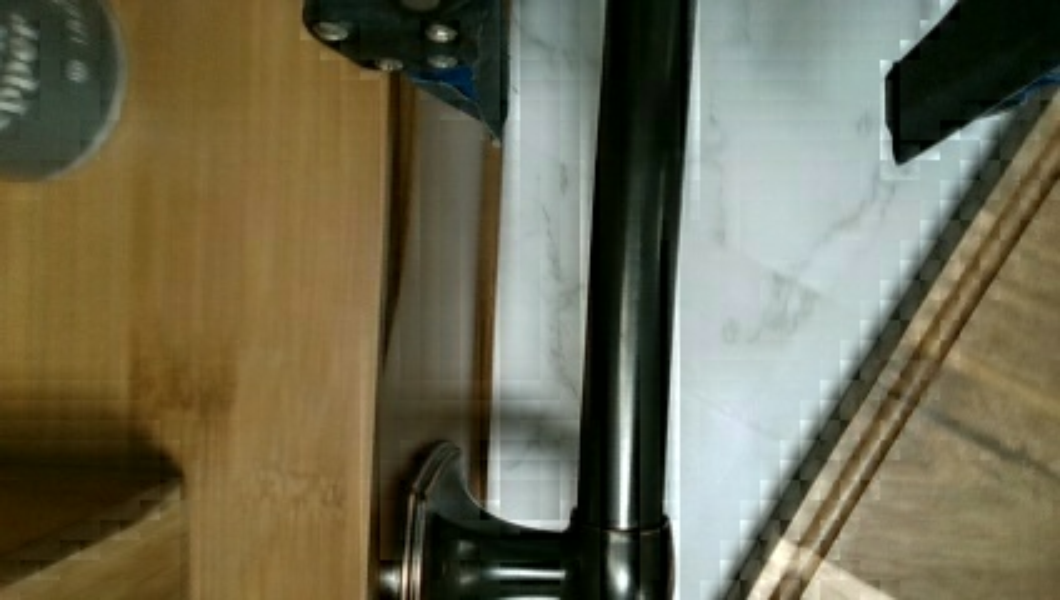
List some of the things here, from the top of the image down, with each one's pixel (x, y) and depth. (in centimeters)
- gray round disc: [61, 61], 12.7 cm
- light wooden panel: [203, 291], 14.4 cm
- light wooden panel: [913, 348], 23.6 cm
- brown wooden board: [883, 446], 23.9 cm
- black metal handle: [616, 543], 18.1 cm

